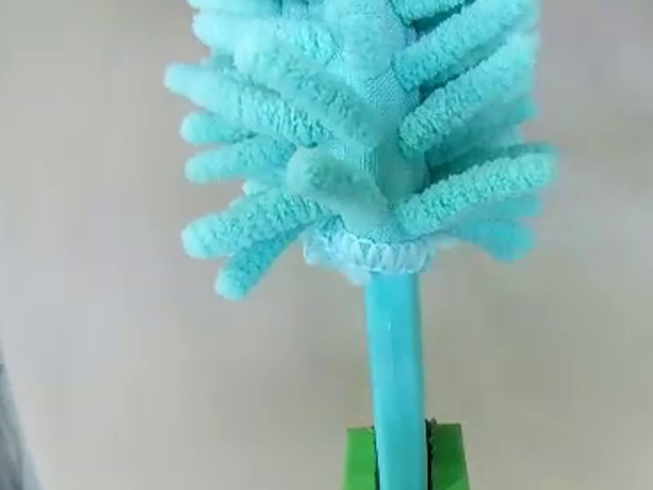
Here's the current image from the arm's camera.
depth reading for the teal duster at (364, 89): 105 mm
nearer item, the surface at (590, 93) vs the surface at (439, 187): the surface at (439, 187)
depth to the surface at (430, 462): 128 mm
the surface at (236, 400) observed depth: 277 mm
depth reading for the surface at (212, 94): 112 mm
distance from camera to the surface at (242, 141): 119 mm
the surface at (506, 176) depth (from camera): 104 mm
line length the teal duster at (364, 89) to the surface at (590, 93): 144 mm
